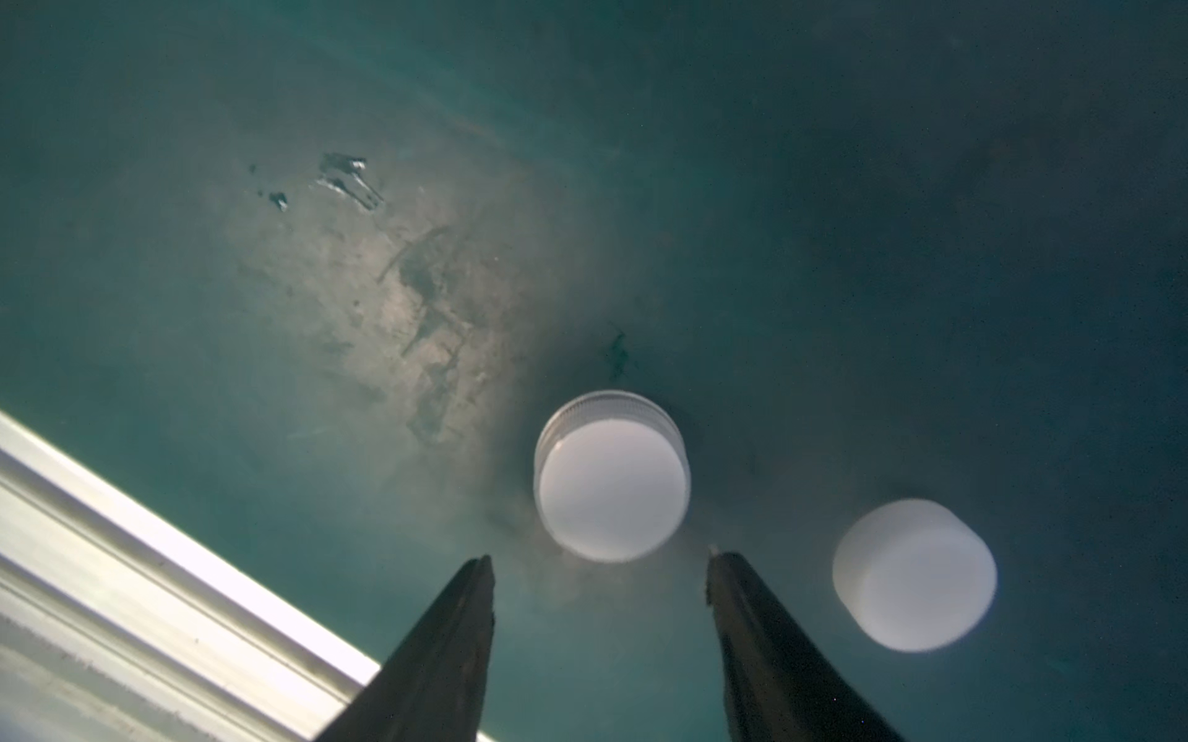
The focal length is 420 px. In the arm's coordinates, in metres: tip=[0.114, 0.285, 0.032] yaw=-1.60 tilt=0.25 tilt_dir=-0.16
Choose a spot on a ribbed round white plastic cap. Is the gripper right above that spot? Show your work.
Ribbed round white plastic cap: at (611, 479)
Where the gripper would land: (596, 558)
Offset right in the image ≈ 0.003 m
Offset up in the image ≈ 0.020 m
Image right, in the arm's axes = (cos(yaw), sin(yaw)) = (cos(-1.60), sin(-1.60)) = (-0.029, -1.000)
Image up, in the arm's axes = (-sin(yaw), cos(yaw)) = (1.000, -0.029)
Move = offset right × image right + offset up × image up = 0.003 × (-0.029, -1.000) + 0.020 × (1.000, -0.029) = (0.020, -0.004) m
Target = tip + move = (0.114, 0.285) + (0.020, -0.004) = (0.134, 0.281) m
Length of the move = √(0.020² + (-0.004)²) = 0.02040 m
Lined up (within 0.02 m)? 0.02040 ≥ 0.02, so no
